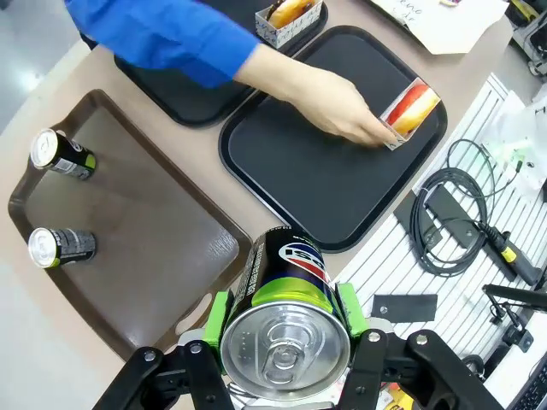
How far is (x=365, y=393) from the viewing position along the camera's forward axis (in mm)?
75

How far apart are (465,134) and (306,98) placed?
19.10 inches

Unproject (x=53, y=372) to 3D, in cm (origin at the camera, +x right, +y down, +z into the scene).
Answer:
(-39.8, 29.7, 40.0)

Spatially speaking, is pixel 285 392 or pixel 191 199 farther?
pixel 191 199

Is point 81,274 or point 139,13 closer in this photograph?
point 139,13

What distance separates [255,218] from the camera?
420mm

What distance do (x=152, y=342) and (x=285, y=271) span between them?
381 mm

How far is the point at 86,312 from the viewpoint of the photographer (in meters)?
0.40

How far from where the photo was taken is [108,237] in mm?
404

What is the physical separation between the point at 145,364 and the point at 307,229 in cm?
34.5

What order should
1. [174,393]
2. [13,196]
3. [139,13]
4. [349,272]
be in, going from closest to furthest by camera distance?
[174,393] < [139,13] < [13,196] < [349,272]

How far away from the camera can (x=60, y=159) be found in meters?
0.32

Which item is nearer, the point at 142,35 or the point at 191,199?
the point at 142,35

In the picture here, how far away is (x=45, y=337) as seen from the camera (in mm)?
398

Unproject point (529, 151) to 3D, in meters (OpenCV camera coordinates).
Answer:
(0.627, -0.141, 0.562)

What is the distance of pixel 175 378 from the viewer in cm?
9.4

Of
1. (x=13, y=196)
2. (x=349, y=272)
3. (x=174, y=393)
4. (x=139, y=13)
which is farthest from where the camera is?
(x=349, y=272)

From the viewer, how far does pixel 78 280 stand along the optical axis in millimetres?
400

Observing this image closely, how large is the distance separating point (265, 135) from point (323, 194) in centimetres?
11.5

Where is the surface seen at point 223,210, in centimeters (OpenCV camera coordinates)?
(-6.7, 0.2, 41.6)

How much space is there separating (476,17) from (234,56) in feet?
1.66

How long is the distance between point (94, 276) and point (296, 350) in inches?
16.09

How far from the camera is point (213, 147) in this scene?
1.362ft
